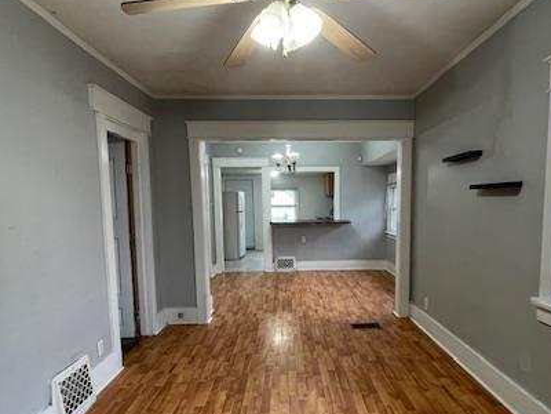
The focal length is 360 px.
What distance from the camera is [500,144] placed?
90.6 inches

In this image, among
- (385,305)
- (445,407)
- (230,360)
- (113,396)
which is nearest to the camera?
(445,407)

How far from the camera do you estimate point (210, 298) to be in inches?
163

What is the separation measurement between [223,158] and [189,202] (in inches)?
119

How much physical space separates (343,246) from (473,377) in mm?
4698

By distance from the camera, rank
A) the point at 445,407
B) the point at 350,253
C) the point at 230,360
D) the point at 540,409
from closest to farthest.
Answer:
the point at 540,409 < the point at 445,407 < the point at 230,360 < the point at 350,253

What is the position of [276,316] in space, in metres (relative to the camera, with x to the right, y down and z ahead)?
(0.02, 1.35, 4.22)

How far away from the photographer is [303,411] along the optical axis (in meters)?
2.16

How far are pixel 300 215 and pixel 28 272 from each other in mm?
7362

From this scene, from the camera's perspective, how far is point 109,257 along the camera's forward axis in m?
2.89

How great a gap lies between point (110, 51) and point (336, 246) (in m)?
5.24

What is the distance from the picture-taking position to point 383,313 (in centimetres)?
412

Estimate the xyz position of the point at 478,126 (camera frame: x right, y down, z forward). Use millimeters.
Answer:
(1505, -579, 2589)

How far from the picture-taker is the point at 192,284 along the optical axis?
4.08 metres

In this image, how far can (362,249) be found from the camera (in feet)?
23.2

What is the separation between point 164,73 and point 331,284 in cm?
395

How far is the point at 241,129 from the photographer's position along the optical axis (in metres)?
3.98

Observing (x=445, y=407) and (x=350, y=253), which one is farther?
(x=350, y=253)

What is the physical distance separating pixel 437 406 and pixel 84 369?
236 centimetres

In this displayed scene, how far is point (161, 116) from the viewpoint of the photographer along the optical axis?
4.07 m

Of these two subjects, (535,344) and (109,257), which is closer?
(535,344)

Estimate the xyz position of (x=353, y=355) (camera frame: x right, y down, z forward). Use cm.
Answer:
(70, 132, 299)
